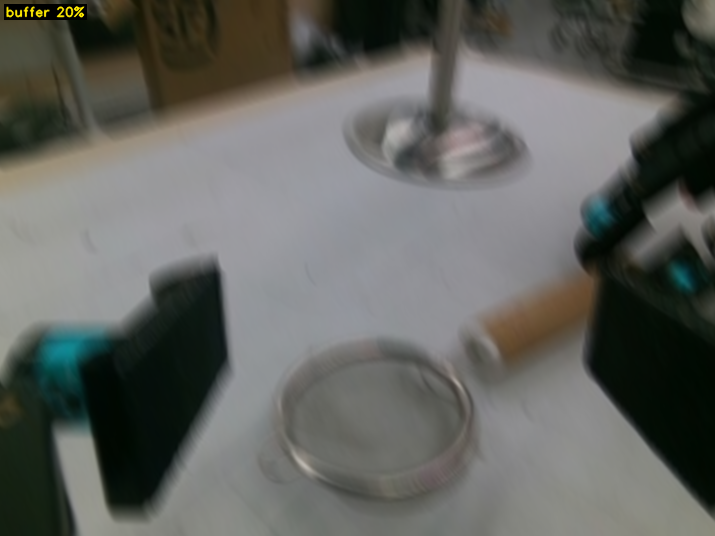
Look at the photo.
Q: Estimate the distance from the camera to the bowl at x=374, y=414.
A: approx. 0.188 m
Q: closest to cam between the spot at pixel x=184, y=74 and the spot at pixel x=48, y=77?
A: the spot at pixel x=184, y=74
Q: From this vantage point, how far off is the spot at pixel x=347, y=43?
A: approx. 3.079 m
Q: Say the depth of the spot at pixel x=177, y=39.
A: approx. 1.628 m
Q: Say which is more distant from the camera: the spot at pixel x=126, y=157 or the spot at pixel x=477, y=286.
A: the spot at pixel x=126, y=157
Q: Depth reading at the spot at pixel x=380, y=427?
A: approx. 0.183 m
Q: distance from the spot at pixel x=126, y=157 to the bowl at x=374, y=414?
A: approx. 0.279 m
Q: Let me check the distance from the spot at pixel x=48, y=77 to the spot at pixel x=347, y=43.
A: approx. 1.758 m
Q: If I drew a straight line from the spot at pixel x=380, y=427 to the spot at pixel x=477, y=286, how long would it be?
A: approx. 0.100 m
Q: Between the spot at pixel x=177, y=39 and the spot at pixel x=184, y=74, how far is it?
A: approx. 0.118 m
